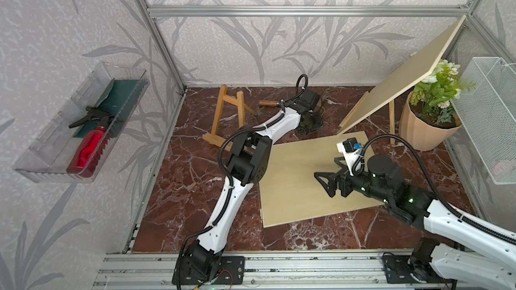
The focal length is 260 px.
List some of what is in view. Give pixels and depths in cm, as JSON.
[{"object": "green white-flowered plant", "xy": [437, 93], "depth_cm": 84.0}, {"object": "beige ribbed flower pot", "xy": [423, 126], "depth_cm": 86.9}]
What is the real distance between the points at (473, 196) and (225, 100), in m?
0.958
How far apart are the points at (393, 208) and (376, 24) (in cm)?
73.0
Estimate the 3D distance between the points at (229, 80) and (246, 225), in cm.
68.0
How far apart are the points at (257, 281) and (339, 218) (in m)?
0.305
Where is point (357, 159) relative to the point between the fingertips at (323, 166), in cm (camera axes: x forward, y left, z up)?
-10.0, -7.4, 4.1
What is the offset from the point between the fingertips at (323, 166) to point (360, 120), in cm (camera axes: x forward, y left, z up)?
7.0, -12.5, 13.1
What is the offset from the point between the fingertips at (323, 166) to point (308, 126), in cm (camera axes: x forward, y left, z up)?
18.4, 3.2, 10.4
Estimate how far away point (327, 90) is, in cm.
121.1
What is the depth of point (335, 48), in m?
1.123
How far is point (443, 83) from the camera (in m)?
0.843
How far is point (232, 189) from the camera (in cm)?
64.9
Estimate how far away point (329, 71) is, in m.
1.215
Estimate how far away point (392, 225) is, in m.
0.836
